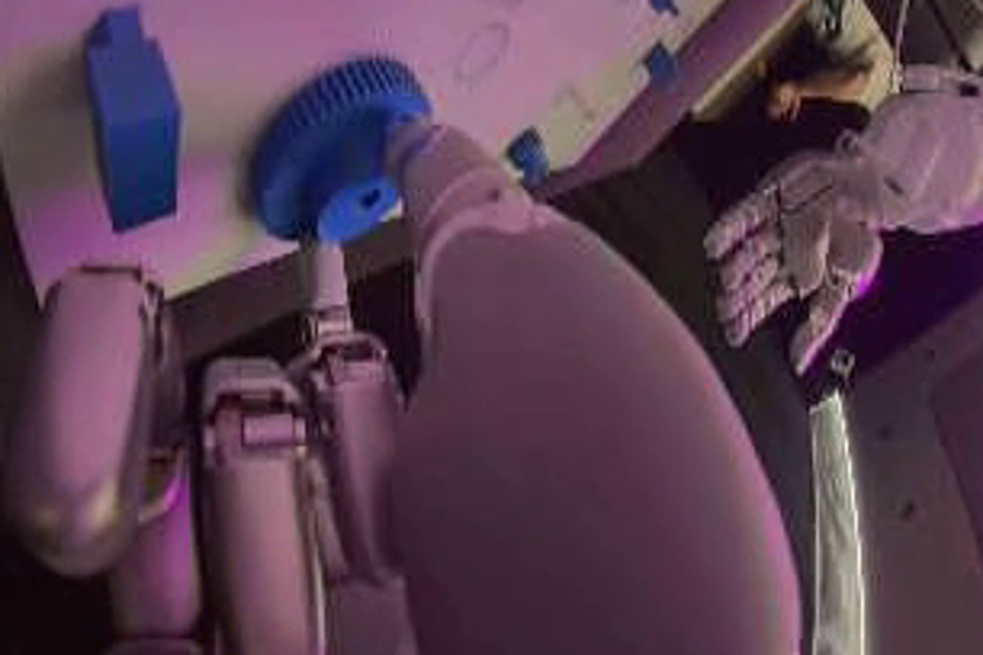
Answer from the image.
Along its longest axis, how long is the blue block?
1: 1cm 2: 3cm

2

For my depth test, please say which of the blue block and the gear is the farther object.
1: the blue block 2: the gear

2

